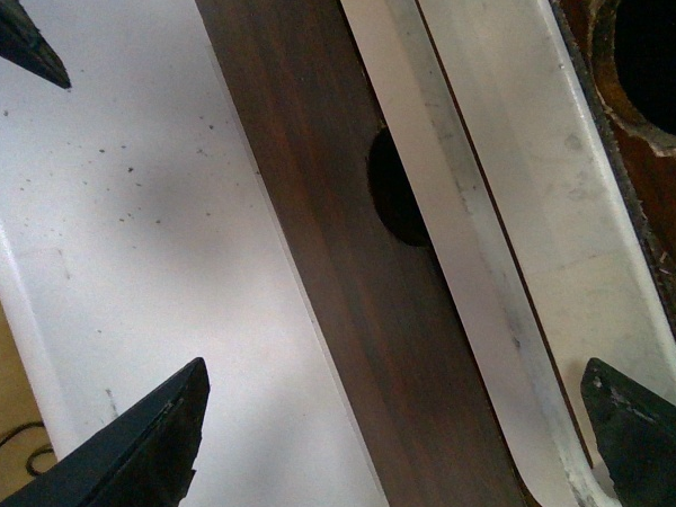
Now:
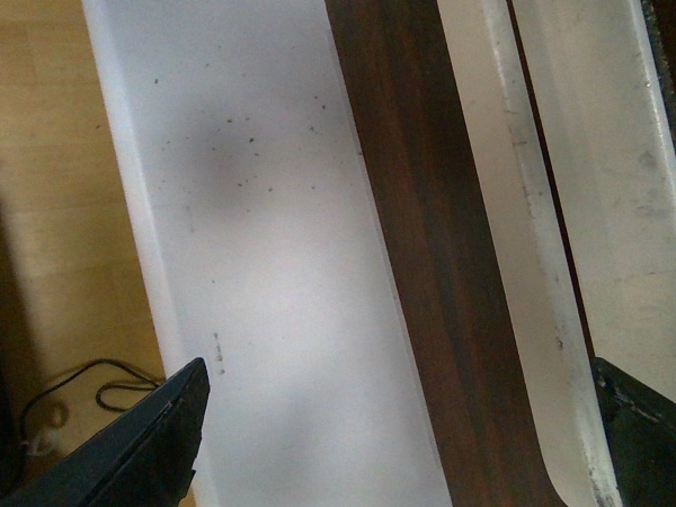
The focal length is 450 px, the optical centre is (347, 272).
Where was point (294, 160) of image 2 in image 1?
[183, 187]
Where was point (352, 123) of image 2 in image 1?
[244, 141]
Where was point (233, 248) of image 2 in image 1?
[121, 291]
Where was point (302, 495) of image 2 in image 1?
out of view
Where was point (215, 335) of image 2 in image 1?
[108, 391]
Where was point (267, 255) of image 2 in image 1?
[162, 293]
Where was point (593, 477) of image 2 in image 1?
moved
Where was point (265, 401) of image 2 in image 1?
hidden
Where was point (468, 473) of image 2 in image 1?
[408, 500]
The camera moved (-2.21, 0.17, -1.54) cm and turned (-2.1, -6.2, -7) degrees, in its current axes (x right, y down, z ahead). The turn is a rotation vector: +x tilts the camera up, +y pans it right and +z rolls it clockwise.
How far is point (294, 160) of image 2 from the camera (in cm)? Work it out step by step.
In image 1: (183, 187)
Lens distortion: small
Corrected for the turn = (183, 187) rotated by (2.1, 6.2, 7) degrees = (247, 157)
Shift in x = 247 - 294 = -47 px
Pixels from centre = 247 - 347 = -100 px
Depth = (focal length × move right - pixels from centre × move ahead) / shift = (450 × (-2.21) - (-100) × (-1.54)) / (-47) = (-994.5 - 154) / (-47) = -1148.5 / (-47) = 24.4 cm
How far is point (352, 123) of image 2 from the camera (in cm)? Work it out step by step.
In image 1: (244, 141)
Lens distortion: small
Corrected for the turn = (244, 141) rotated by (2.1, 6.2, 7) degrees = (311, 117)
Shift in x = 311 - 352 = -41 px
Pixels from centre = 311 - 347 = -36 px
Depth = (focal length × move right - pixels from centre × move ahead) / shift = (450 × (-2.21) - (-36) × (-1.54)) / (-41) = (-994.5 - 55.44) / (-41) = -1049.94 / (-41) = 25.6 cm
